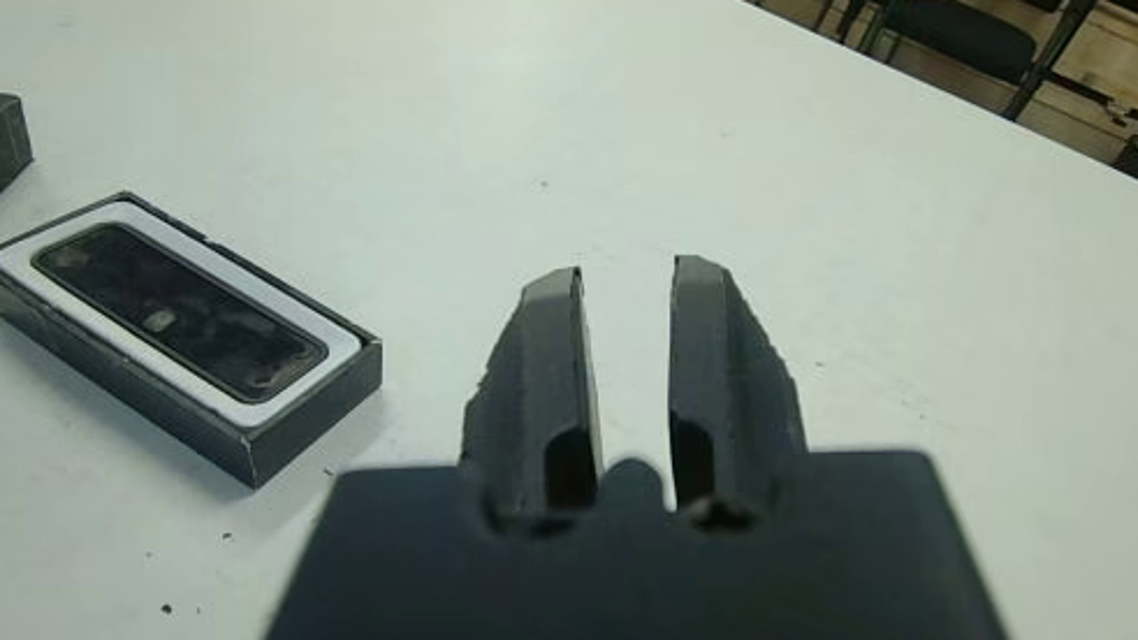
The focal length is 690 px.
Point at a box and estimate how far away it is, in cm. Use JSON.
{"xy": [232, 406], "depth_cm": 17.8}
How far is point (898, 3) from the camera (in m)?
2.240
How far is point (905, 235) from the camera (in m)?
0.383
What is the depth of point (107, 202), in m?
0.221
